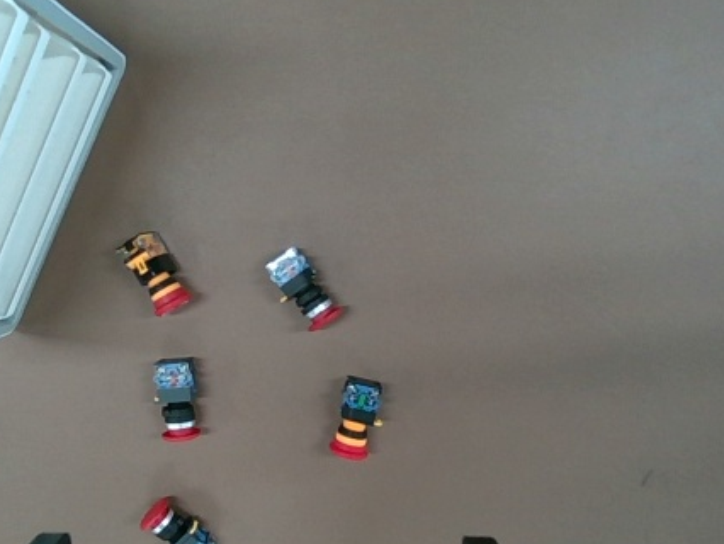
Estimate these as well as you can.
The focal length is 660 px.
The spot at (143, 408) sits 63.9 centimeters from the camera.
In the real scene, the spot at (172, 512) and the spot at (184, 453) are separated by 6.1 centimeters, point to point.
Relative to the camera, the spot at (719, 165) sits at a depth of 65.1 centimeters.
Relative to the camera, the spot at (184, 453) sits at a depth of 64.5 centimeters.
The spot at (553, 284) lies at roughly 65.2 centimeters from the camera.
